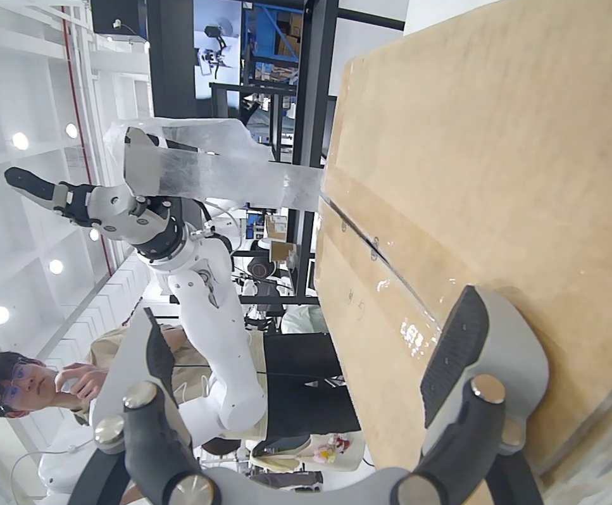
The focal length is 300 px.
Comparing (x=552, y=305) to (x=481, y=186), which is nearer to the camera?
(x=552, y=305)

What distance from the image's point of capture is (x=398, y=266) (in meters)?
0.168

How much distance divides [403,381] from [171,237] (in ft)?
1.055

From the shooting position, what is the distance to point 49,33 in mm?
3696

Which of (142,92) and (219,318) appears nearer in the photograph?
(219,318)

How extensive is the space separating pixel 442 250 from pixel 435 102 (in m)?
0.070

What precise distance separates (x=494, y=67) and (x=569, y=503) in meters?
0.150

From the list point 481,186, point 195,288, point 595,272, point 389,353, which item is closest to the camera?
point 595,272

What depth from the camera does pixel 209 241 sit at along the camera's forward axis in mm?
438

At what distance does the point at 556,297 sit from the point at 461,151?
6.9cm

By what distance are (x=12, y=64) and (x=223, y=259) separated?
4.545 metres

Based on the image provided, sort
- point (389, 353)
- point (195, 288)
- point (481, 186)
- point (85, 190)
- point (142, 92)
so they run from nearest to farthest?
point (481, 186), point (389, 353), point (85, 190), point (195, 288), point (142, 92)

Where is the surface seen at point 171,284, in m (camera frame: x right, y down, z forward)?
(-0.190, 0.049, 0.437)

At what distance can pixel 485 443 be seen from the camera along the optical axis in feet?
0.201

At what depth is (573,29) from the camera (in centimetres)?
7.7

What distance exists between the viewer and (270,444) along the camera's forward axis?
1.087 m

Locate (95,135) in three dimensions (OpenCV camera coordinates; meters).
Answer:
(-2.953, -1.625, 4.416)

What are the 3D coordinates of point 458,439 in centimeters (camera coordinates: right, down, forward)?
(3.4, 4.2, 6.3)

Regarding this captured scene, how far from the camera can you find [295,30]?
289.2cm

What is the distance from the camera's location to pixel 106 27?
293.1 centimetres

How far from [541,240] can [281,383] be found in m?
0.841

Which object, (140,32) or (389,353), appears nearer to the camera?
(389,353)

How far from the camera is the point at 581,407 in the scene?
0.070 m
